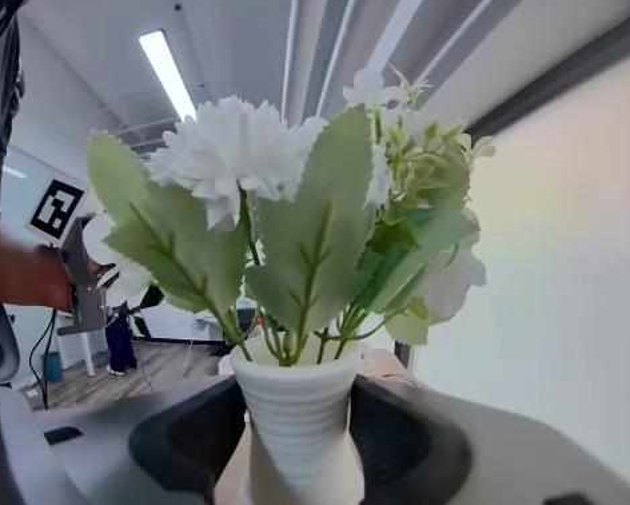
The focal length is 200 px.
[request] Say the depth of point (139, 120). Tell me briefly.
[reply] 1.90 m or so.
[request] Given point (194, 358) and point (215, 326), return the one closer to the camera. Answer in a sentence.
[reply] That would be point (194, 358).
[request] Which sits further from the lens, point (282, 94) or point (199, 401)? Tell me briefly.
[reply] Point (282, 94).
[request] Could you check if point (211, 345) is closer to the camera than 1 m? Answer yes or no.
[reply] No
[request] depth of point (156, 386)
Answer in a sentence.
[reply] It's about 1.45 m away.
